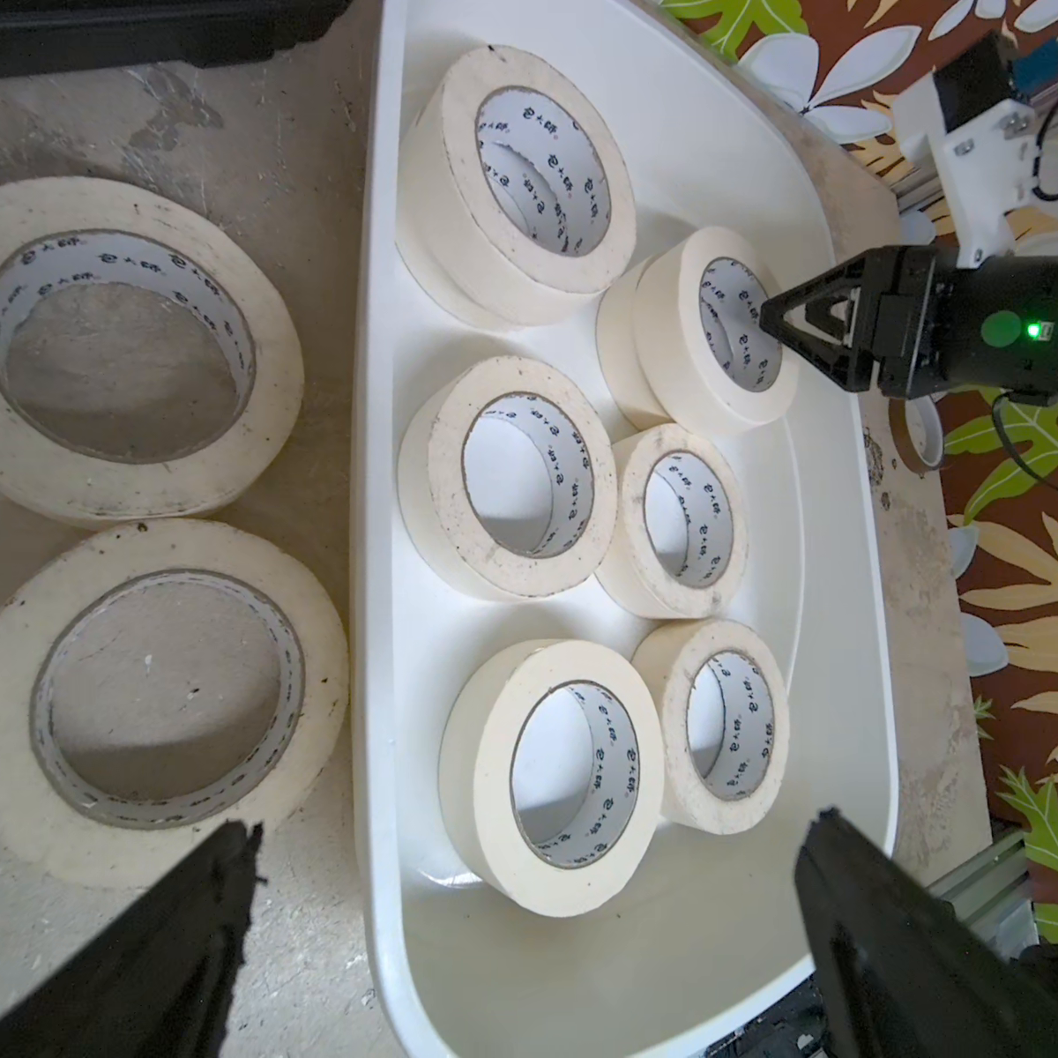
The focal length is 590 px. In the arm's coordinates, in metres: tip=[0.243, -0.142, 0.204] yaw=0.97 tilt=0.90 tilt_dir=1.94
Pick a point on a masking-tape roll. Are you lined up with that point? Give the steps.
Masking-tape roll: at (103, 839)
Going straight down, the gripper lands at: (297, 752)
Error right in the picture ~ -0.055 m
Error up in the picture ~ -0.021 m
Picture right, in the arm's axes = (cos(yaw), sin(yaw)) = (cos(0.97), sin(0.97)) = (0.565, 0.825)
Picture up, in the arm's axes = (-sin(yaw), cos(yaw)) = (-0.825, 0.565)
Move = error right * picture right + error up * picture up = -0.055 * (0.565, 0.825) + (-0.021) * (-0.825, 0.565) = (-0.014, -0.057) m
Goal = tip + move = (0.243, -0.142) + (-0.014, -0.057) = (0.229, -0.199) m
Distance to move = sqrt((-0.014)**2 + (-0.057)**2) = 0.059 m
Lined up (within 0.02 m)? 0.059 >= 0.02, so no
